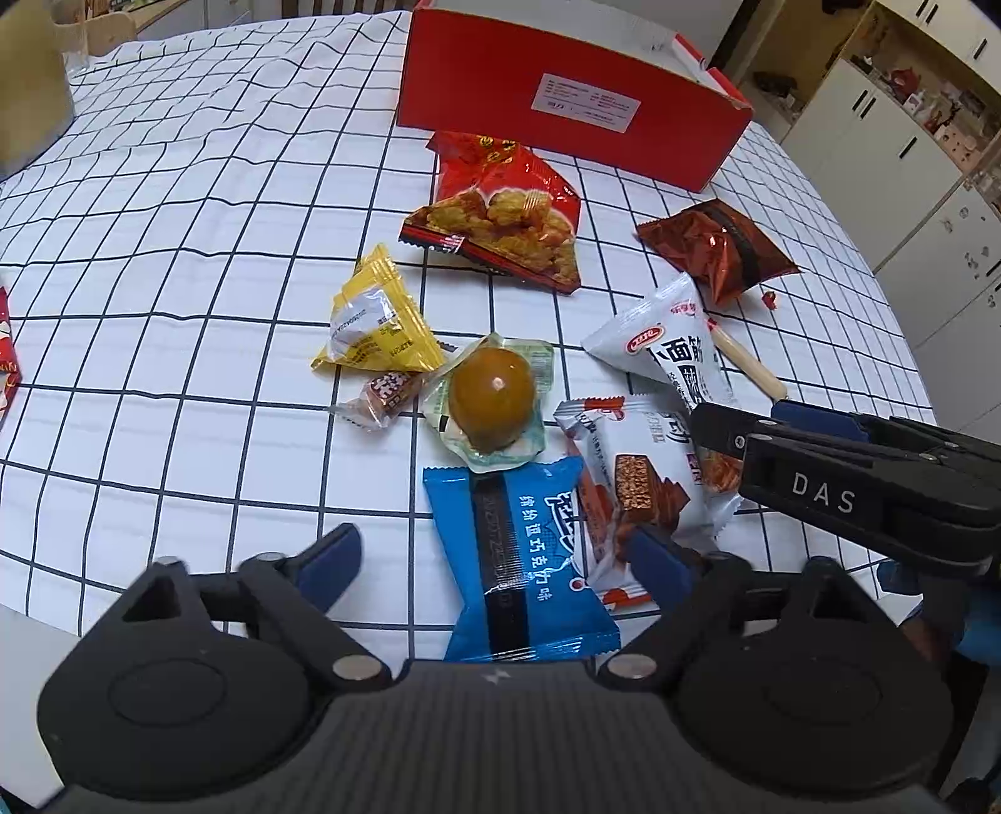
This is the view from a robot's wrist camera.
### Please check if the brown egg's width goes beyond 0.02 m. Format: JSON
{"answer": true}

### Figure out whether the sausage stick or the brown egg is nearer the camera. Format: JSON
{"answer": "brown egg"}

